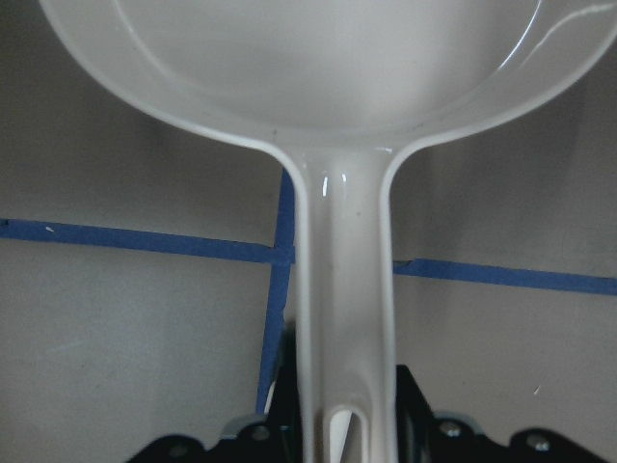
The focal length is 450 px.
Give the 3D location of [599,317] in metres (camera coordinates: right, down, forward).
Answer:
(0.164, 0.048, 0.253)

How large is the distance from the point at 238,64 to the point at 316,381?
148mm

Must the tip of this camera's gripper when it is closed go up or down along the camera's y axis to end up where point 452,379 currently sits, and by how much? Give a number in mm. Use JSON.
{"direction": "down", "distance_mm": 25}

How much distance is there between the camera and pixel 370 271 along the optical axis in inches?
5.72

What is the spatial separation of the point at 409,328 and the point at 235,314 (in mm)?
95

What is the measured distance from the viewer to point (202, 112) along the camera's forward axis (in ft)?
0.697

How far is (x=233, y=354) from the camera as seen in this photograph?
24.3 cm

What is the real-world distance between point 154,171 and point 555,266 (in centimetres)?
22.0

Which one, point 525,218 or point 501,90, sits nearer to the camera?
point 501,90

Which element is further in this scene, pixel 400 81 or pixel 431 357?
pixel 431 357

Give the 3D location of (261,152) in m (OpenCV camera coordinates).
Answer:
(-0.024, -0.040, 0.225)

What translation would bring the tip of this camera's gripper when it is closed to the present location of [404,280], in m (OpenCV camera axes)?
(0.039, -0.032, 0.081)

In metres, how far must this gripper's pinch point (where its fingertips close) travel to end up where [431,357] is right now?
0.107

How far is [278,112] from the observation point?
0.700ft

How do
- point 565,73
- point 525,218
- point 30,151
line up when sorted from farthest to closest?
point 525,218 → point 30,151 → point 565,73

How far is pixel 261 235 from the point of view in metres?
0.232

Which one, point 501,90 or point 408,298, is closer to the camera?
point 501,90

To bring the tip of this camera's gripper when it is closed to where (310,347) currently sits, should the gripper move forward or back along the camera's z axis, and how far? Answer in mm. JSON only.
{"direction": "back", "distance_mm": 18}

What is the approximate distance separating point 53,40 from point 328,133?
137 millimetres

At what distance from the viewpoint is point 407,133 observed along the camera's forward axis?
0.683 ft

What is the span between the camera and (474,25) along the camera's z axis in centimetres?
20.7

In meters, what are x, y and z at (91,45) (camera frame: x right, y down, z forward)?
(-0.094, -0.081, 0.193)

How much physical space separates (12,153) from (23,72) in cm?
3.9

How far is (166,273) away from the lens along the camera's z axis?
0.233 m

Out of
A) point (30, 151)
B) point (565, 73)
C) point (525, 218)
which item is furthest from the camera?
point (525, 218)

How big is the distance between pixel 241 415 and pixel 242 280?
77 millimetres

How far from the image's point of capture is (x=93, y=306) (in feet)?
0.765
